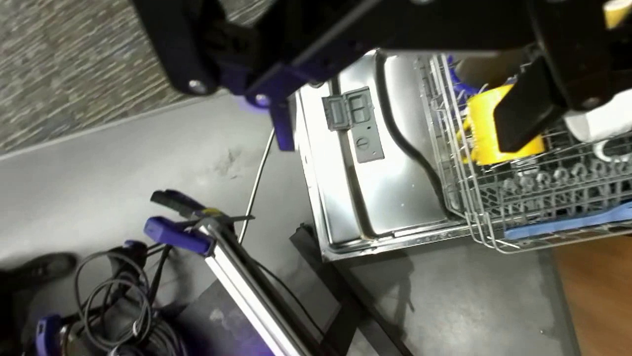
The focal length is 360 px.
**How far away from the viewer does the dishwasher at (410, 190) sit?**
44.6 cm

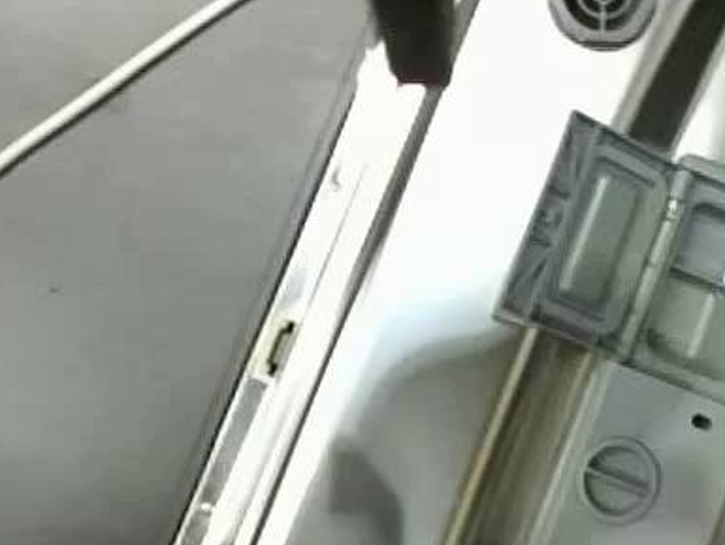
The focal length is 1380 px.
**How far away from the viewer does the surface at (586, 225) sit?**
41.3 cm

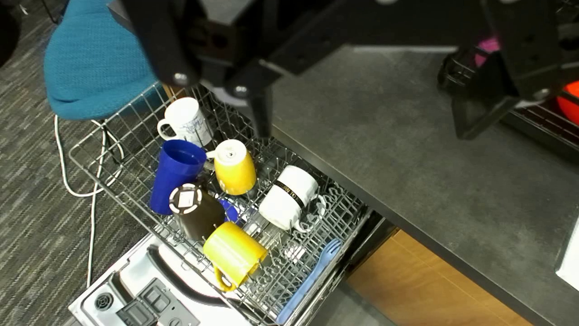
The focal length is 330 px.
**How far away from the viewer does the surface at (234, 207) sit?**
56.7 cm

